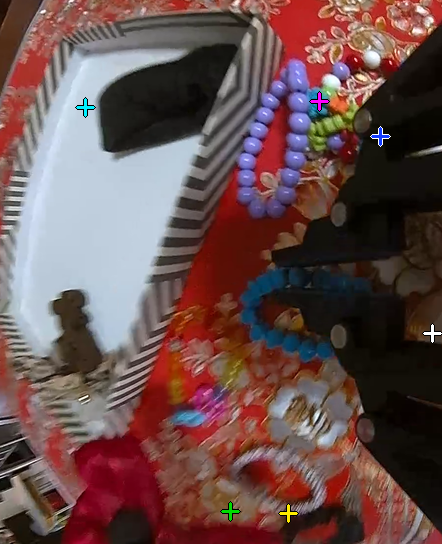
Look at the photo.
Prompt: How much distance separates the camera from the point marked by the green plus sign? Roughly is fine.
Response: 180 millimeters

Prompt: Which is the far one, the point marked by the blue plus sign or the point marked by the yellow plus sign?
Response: the point marked by the yellow plus sign

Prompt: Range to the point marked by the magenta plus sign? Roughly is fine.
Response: 112 millimeters

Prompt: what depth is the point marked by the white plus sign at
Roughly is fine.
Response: 113 millimeters

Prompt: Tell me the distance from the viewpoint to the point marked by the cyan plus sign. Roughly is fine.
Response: 230 millimeters

